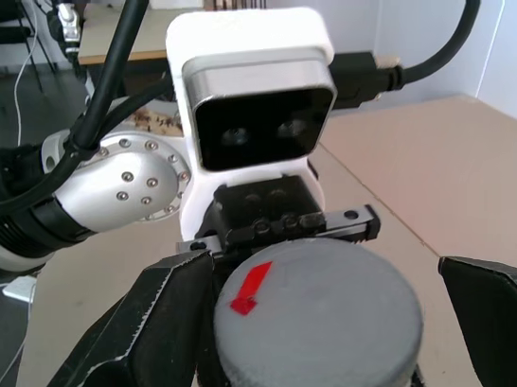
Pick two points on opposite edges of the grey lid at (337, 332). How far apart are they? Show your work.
True span ≈ 4.6 cm
Endpoints: (216, 307), (417, 349)
Span in the image = √((417 - 216)² + (349 - 307)²) = 205 px
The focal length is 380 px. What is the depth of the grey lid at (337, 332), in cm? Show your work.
Depth = focal length × true span / span in the image = 380 × 4.6 / 205 = 8.5 cm
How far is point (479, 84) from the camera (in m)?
0.816
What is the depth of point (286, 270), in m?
0.097
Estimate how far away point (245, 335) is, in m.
0.081
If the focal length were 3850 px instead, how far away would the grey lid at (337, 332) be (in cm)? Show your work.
Depth = focal length × true span / span in the image = 3850 × 4.6 / 205 = 86.4 cm
